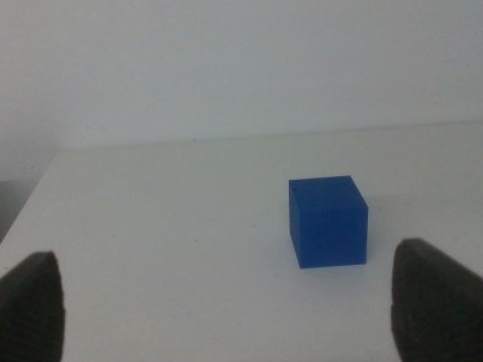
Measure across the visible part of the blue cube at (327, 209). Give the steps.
Physical size: about 7.1 cm
Edge pixels: (325, 178), (332, 266)
Size in the image = sqrt((332 - 325)^2 + (266 - 178)^2) = 88 px
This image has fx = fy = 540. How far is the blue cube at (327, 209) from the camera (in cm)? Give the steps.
Depth = focal length * physical size / size in the image = 540 * 7.1 / 88 = 43.6 cm
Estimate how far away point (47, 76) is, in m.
0.63
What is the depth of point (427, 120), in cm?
65.3
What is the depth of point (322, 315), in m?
0.38
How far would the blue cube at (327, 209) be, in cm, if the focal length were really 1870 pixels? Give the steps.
Depth = focal length * physical size / size in the image = 1870 * 7.1 / 88 = 150.9 cm
